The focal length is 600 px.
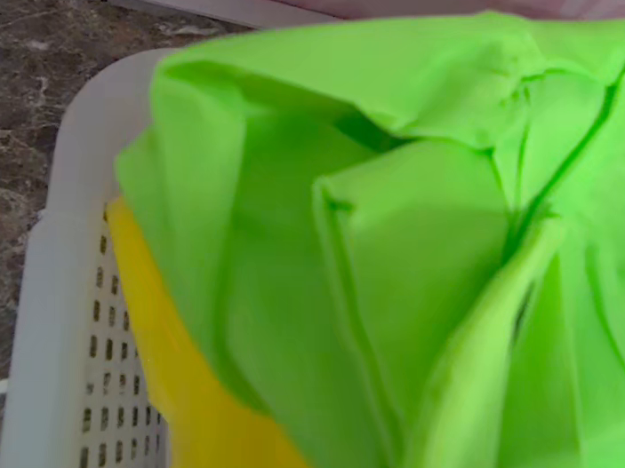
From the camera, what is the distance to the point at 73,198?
0.674 ft

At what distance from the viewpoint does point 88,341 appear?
0.673ft

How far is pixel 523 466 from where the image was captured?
0.10m

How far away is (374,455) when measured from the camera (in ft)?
0.28

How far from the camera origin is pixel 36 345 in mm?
194

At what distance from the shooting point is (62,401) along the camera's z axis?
0.19 m

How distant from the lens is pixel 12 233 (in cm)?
30.2

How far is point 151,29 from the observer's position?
329 millimetres
